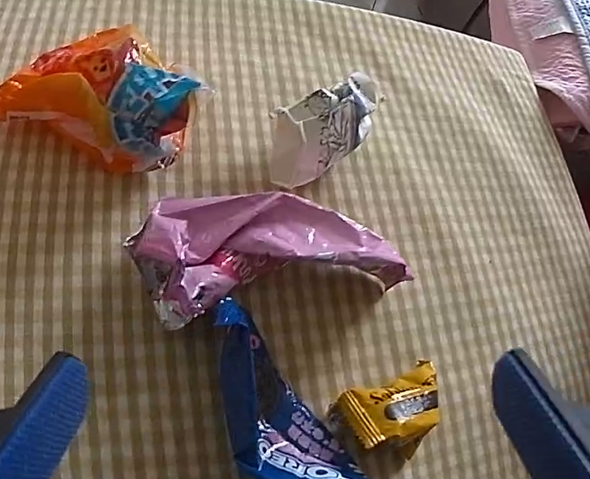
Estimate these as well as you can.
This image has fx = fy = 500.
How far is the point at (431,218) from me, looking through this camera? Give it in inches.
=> 13 in
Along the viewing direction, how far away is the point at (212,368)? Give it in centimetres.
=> 24 cm
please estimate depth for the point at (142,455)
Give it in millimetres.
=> 213 mm
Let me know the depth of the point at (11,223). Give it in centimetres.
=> 23 cm
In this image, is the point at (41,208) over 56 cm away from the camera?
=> No
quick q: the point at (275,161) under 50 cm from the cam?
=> Yes
